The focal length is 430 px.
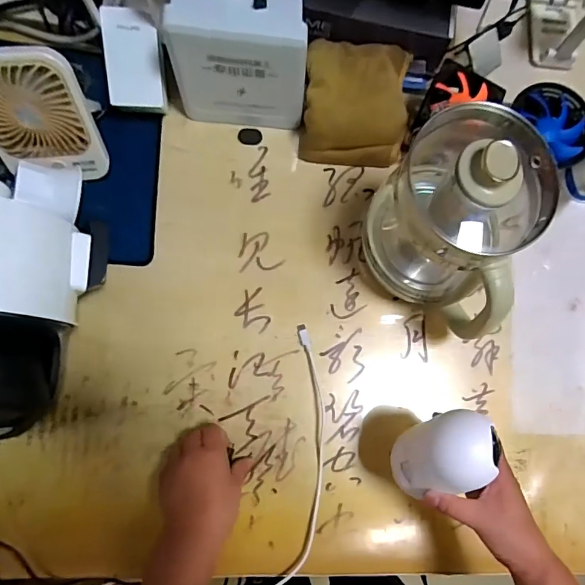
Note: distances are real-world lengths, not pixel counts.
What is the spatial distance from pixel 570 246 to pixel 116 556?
663mm

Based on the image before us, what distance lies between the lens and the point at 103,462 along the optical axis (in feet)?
1.539

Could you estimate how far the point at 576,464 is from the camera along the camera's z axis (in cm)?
47.8

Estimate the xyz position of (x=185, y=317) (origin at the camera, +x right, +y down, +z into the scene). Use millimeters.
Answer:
(-120, 33, 513)

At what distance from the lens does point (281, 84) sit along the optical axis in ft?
1.602

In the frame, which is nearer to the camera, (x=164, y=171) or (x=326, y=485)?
(x=326, y=485)

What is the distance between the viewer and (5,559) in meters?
0.446

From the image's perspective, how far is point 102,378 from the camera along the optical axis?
48.6cm

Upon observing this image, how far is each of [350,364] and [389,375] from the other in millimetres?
49

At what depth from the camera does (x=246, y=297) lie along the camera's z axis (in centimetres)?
51.8

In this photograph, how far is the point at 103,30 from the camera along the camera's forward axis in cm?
50.9

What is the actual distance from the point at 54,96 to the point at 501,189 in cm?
41.9

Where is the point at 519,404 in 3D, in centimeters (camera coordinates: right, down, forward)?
(28.3, 13.9, 49.2)

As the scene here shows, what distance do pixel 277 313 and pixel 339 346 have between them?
83mm

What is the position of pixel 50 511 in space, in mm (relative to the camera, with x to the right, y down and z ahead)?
(-252, 232, 454)

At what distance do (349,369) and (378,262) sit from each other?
0.128 metres

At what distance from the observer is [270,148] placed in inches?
22.03

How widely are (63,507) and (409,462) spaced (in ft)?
1.196

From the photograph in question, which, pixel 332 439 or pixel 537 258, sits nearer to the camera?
pixel 332 439

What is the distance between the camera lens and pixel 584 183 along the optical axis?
0.527 metres
